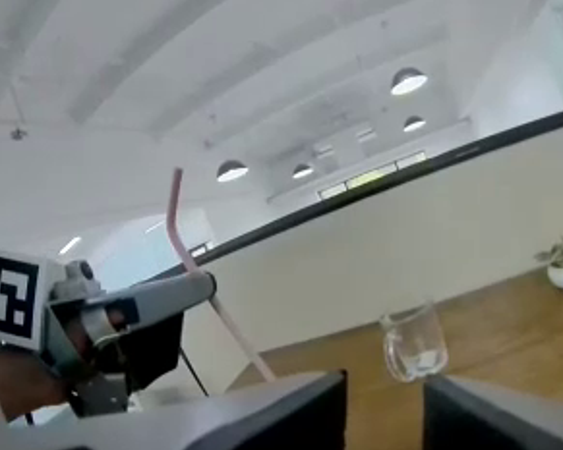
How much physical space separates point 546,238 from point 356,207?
394 millimetres

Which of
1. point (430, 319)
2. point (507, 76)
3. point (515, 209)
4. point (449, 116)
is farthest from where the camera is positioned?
point (449, 116)

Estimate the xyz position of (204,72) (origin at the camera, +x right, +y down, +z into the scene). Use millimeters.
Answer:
(-1173, -2090, 4018)

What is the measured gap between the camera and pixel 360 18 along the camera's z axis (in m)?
3.56

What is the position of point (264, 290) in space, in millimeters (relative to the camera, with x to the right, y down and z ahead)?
(-45, 155, 711)

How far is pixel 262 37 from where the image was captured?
3661mm

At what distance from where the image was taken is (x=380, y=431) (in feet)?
0.94

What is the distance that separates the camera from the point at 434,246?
20.20 inches

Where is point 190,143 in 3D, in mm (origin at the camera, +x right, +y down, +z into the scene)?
(-1709, -1464, 5541)

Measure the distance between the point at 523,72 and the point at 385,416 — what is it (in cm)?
433.6

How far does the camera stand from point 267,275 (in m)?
0.70

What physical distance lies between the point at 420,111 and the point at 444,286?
656.9 centimetres

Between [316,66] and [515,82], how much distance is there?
120.65 inches

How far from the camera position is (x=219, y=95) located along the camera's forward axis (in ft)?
14.95

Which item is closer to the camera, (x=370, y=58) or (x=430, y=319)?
(x=430, y=319)

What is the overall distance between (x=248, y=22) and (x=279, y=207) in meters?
4.63

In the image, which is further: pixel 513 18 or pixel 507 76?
pixel 507 76

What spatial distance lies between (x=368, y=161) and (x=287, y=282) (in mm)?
6314

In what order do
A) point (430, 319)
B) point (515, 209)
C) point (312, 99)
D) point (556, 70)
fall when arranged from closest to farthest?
1. point (430, 319)
2. point (515, 209)
3. point (556, 70)
4. point (312, 99)

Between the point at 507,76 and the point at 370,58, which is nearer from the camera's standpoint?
the point at 507,76

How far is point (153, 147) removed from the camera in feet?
16.96

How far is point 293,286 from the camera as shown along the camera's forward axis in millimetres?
673

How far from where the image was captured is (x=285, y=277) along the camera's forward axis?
679 millimetres
